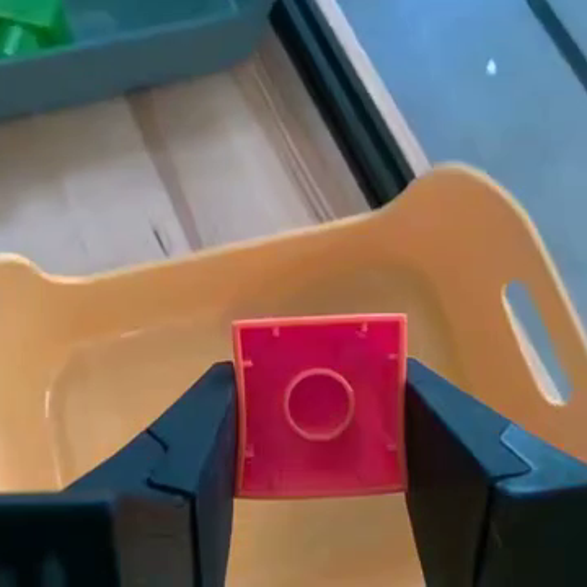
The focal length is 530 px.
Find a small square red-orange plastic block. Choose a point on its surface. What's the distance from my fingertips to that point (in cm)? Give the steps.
Where the fingertips would meet: pixel (310, 385), depth ≈ 10.9 cm
Small square red-orange plastic block: pixel (322, 364), depth ≈ 9.1 cm
Ahead = object depth − fingertip depth = 9.1 − 10.9 = -1.8 cm
Right of the fingertips ≈ 0.0 cm
Down from the fingertips ≈ -0.7 cm
Straight-line distance = √(ahead² + right² + down²) = √((-1.8)² + 0.0² + (-0.7)²) = 1.9 cm
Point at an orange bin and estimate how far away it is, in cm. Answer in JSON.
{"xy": [64, 356], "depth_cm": 22.1}
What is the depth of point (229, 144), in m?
0.277
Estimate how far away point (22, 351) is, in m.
0.191
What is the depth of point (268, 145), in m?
0.280
